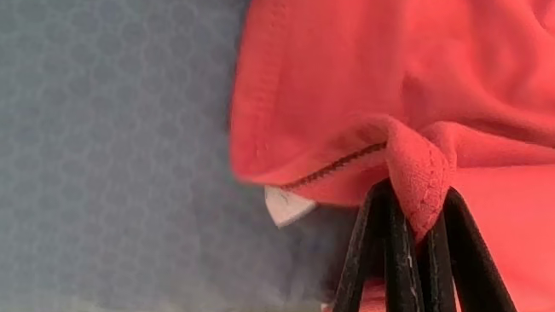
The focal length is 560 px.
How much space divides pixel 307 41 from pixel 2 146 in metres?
0.095

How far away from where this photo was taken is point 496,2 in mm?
193

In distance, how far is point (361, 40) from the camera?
0.611 ft

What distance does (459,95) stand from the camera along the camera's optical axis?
203 mm

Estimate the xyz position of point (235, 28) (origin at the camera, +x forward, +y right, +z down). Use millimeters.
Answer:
(177, -12, -38)

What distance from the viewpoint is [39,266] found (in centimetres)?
19.8

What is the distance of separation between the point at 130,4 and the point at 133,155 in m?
0.045

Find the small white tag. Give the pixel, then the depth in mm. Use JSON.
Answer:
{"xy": [288, 206], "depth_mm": 194}

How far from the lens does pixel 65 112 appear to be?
6.86 inches

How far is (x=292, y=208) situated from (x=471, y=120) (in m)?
0.079

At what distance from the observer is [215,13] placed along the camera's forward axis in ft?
0.573

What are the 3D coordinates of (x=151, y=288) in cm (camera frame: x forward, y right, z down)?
(21.6, -4.7, 5.1)

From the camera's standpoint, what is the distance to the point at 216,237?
20.7 centimetres

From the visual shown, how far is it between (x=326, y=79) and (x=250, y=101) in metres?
0.027

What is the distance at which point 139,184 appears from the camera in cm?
18.9

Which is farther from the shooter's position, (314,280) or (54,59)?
(314,280)
